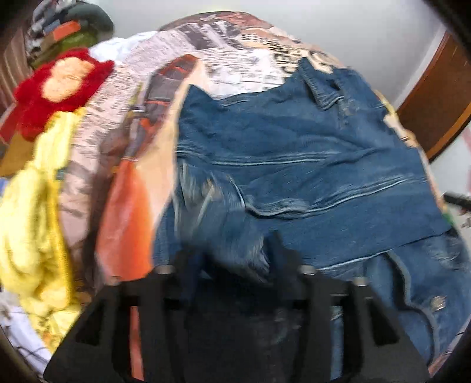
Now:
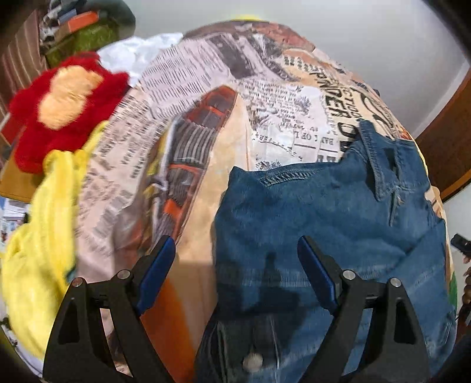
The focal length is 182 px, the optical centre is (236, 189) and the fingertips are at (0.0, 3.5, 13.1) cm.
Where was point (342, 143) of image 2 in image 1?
[285, 78]
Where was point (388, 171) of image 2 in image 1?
[327, 88]
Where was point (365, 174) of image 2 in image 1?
[305, 92]
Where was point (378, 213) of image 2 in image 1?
[325, 119]
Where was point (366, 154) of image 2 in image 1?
[301, 77]
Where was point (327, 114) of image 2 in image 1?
[272, 62]
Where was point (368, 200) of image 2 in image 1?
[311, 108]
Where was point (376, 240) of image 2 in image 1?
[325, 136]
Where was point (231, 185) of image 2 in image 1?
[187, 98]
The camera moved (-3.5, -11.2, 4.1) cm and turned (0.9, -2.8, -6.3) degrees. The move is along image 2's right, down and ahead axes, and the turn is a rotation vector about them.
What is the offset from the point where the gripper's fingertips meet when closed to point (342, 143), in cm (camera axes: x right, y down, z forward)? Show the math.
Match in image 1: (285, 78)
Lens distortion: too large to triangulate
Depth by eye ≈ 22.5 cm
Right of the camera ≈ 15.4 cm
Down from the camera ≈ -6.7 cm
Offset = (right, down, depth) − fingertips = (15.4, -6.7, 22.5) − (0.0, 3.5, 13.1) = (15.4, -10.2, 9.4) cm
Between the fingers? no
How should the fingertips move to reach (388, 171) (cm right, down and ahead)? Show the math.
Match in image 1: (327, 88)
Lens distortion: too large to triangulate
Depth by eye ≈ 17.8 cm
Right of the camera ≈ 20.2 cm
Down from the camera ≈ -2.4 cm
Offset = (right, down, depth) − fingertips = (20.2, -2.4, 17.8) − (0.0, 3.5, 13.1) = (20.2, -5.9, 4.7) cm
Between the fingers? no
